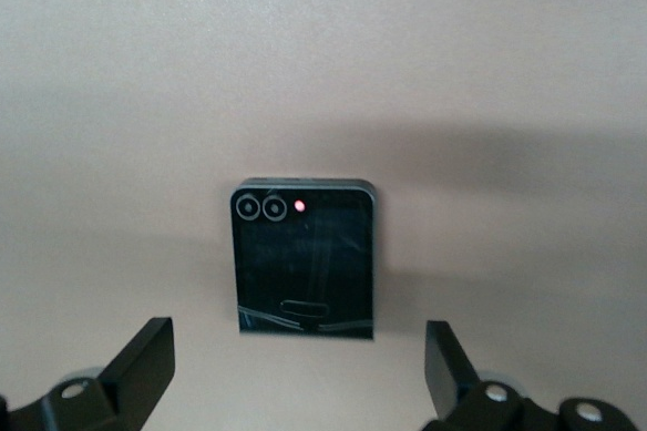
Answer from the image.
claw tip to the small black phone at pixel 303,257 distance - 2 in.
